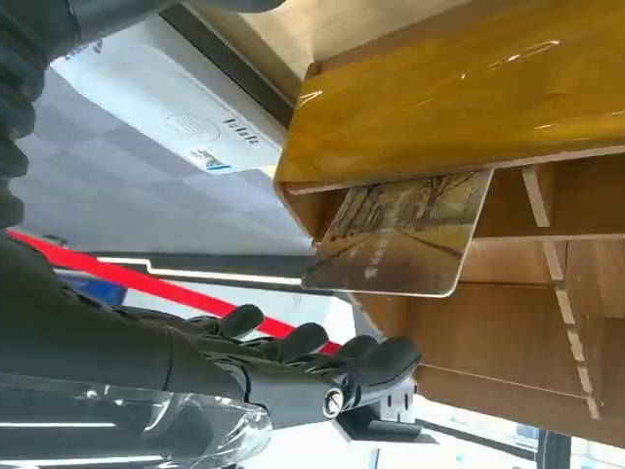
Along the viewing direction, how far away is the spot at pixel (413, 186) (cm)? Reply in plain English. From the lens, the spot at pixel (413, 186) is about 14.1 centimetres away.
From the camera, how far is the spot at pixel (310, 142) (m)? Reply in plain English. The distance from the camera to the spot at pixel (310, 142) is 0.179 metres.
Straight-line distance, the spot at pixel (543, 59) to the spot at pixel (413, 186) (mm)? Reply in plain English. From the spot at pixel (543, 59) to the spot at pixel (413, 186) it is 52 millimetres.
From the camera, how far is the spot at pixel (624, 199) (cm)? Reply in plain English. The camera is separated from the spot at pixel (624, 199) by 12.5 centimetres.
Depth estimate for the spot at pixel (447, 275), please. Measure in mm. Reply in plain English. The spot at pixel (447, 275) is at a depth of 108 millimetres.
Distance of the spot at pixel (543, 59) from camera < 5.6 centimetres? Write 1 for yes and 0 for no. 0
